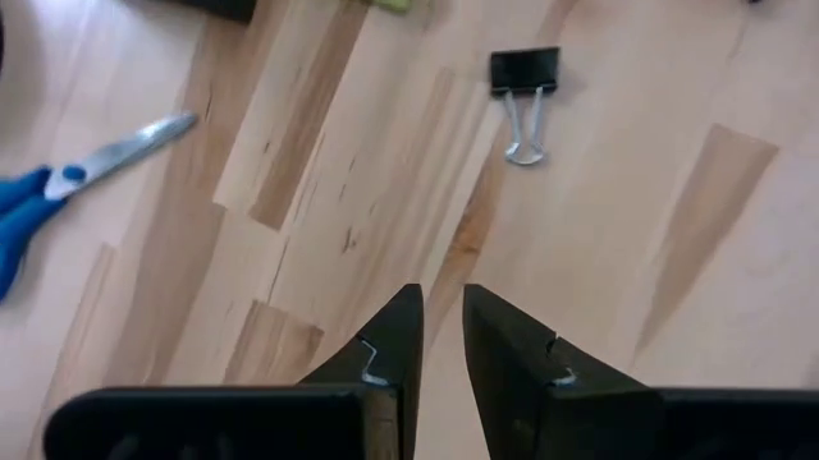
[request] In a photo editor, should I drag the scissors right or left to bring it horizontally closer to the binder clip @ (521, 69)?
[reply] right
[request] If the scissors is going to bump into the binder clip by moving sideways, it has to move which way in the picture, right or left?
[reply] right
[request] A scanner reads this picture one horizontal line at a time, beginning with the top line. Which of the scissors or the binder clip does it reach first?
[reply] the binder clip
